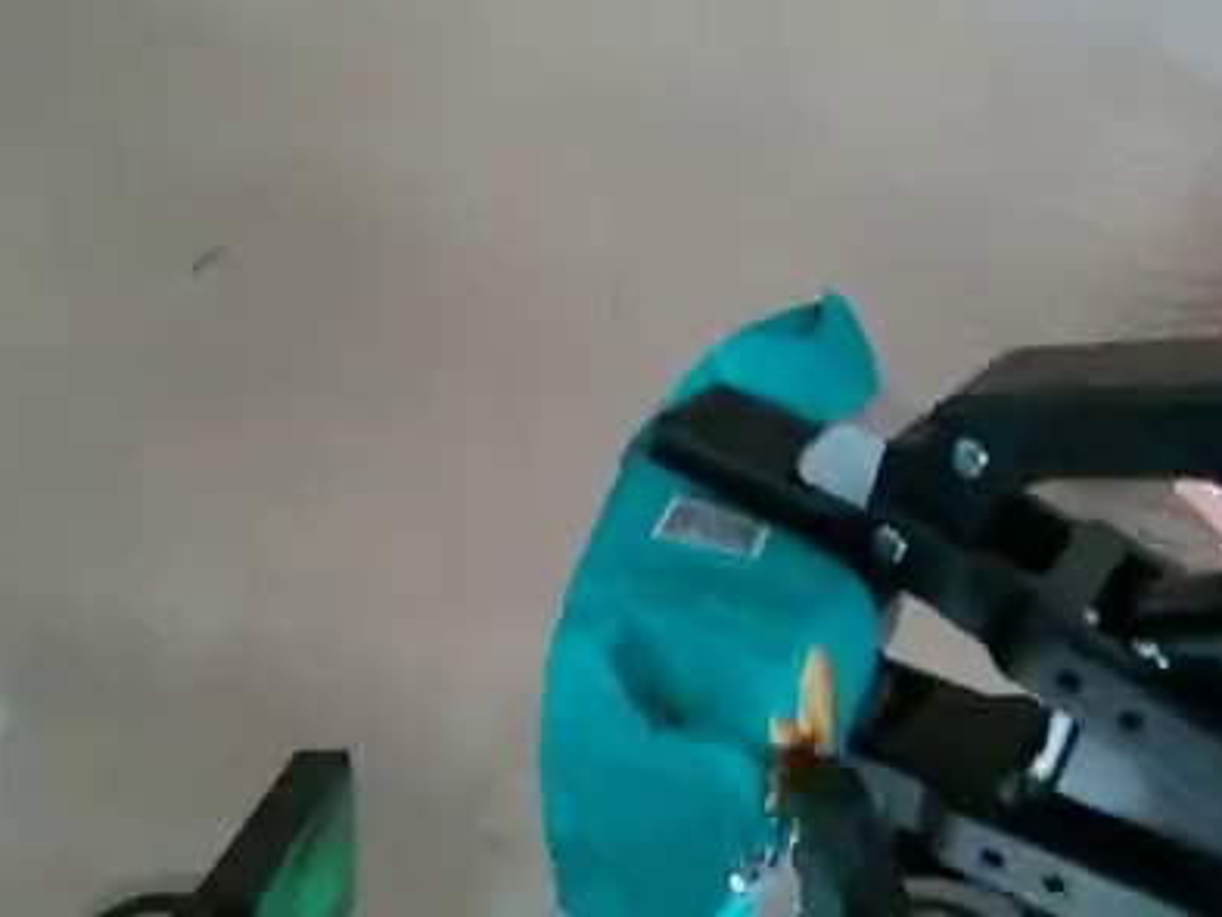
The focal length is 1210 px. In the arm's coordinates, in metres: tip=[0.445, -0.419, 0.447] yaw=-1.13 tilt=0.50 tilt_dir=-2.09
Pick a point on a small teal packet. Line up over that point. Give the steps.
Small teal packet: pixel (698, 604)
Spot straight below the gripper: (333, 38)
Error right in the image ≈ 0.024 m
Error up in the image ≈ 0.008 m, after correcting for the viewing angle (in raw pixels, the point is below the landing spot)
Image right, in the arm's axes = (cos(yaw), sin(yaw)) = (cos(-1.13), sin(-1.13)) = (0.427, -0.904)
Image up, in the arm's axes = (-sin(yaw), cos(yaw)) = (0.904, 0.427)
Move = error right × image right + error up × image up = 0.024 × (0.427, -0.904) + 0.008 × (0.904, 0.427) = (0.017, -0.018) m
Goal = tip + move = (0.445, -0.419) + (0.017, -0.018) = (0.462, -0.437) m
Length of the move = √(0.017² + (-0.018)²) = 0.025 m
Lined up already (within 0.02 m)? 0.025 ≥ 0.02, so no
